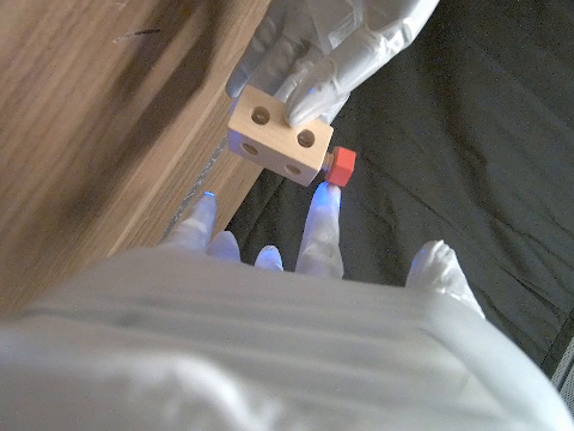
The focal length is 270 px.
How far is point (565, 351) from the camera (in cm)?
63.2
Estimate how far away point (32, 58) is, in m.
0.14
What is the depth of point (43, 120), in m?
0.16
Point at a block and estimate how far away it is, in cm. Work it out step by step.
Position in the image: (278, 135)
Edge pixels: (232, 113), (323, 161)
Size in the image = sqrt((323 - 232)**2 + (161 - 113)**2) = 103 px
Physical size ~ 6.1 cm
Distance from the camera = focal length * physical size / size in the image = 270 * 6.1 / 103 = 16.0 cm
